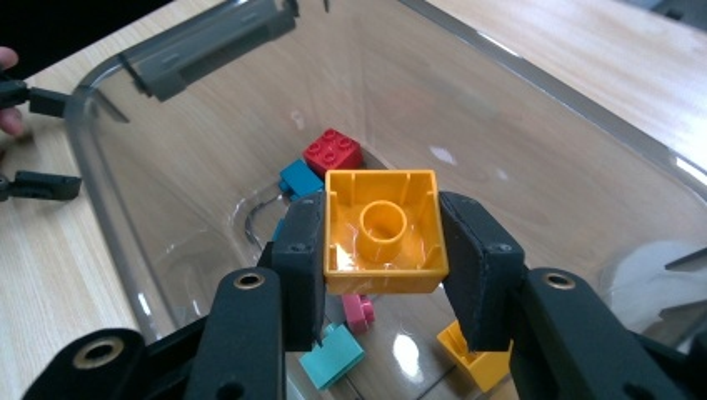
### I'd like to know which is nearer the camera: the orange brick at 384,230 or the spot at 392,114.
The orange brick at 384,230

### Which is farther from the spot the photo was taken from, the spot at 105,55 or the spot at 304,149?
The spot at 105,55

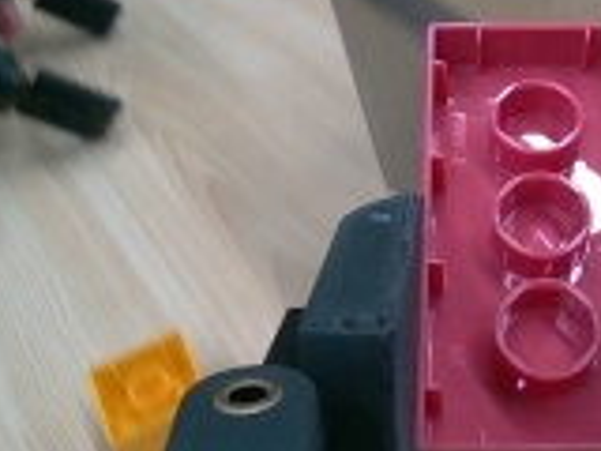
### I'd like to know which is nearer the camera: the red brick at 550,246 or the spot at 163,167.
The red brick at 550,246

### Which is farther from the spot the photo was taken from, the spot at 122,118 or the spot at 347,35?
The spot at 122,118

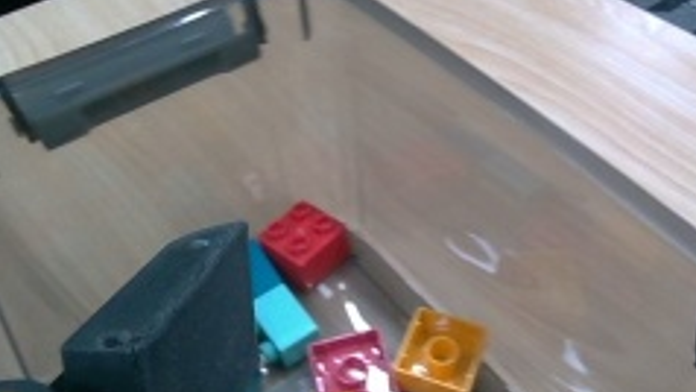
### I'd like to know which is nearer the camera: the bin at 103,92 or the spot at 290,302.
The bin at 103,92

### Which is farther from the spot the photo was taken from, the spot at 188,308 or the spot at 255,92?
The spot at 255,92

